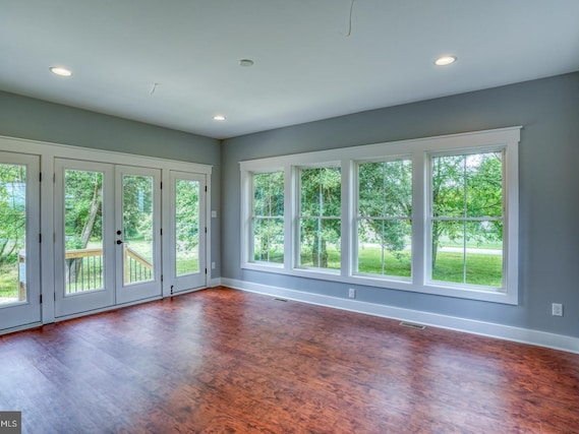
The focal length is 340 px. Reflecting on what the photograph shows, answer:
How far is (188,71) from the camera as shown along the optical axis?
3.26 meters

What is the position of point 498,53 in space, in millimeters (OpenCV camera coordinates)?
(1769, -1392, 2955)

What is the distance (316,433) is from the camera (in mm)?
2086

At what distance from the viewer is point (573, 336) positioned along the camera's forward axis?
11.1 ft

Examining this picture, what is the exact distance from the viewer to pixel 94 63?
3.03 metres

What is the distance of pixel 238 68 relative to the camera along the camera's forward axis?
10.5 feet

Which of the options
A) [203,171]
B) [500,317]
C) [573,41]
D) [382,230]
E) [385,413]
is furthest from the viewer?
[203,171]

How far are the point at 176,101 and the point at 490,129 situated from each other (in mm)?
3601

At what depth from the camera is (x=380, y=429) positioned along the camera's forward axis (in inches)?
84.5

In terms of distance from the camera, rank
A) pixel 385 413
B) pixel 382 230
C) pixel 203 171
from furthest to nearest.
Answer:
pixel 203 171, pixel 382 230, pixel 385 413

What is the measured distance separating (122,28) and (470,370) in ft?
12.9

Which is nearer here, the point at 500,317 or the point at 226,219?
the point at 500,317

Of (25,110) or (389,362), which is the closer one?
(389,362)

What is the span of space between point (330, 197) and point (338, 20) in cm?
288

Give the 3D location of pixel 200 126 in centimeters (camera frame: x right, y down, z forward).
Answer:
(-140, -143, 531)

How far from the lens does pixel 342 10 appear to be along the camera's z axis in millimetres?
2289

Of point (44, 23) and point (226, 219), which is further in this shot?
point (226, 219)

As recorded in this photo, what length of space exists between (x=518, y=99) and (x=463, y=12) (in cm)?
176

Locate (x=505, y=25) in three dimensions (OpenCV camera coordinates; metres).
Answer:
(1.57, -1.39, 2.53)

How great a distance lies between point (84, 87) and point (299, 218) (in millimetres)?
3308

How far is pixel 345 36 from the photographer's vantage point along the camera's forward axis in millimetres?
2630

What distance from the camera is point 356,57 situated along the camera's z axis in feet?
9.83

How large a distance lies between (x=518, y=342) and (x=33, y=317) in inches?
213
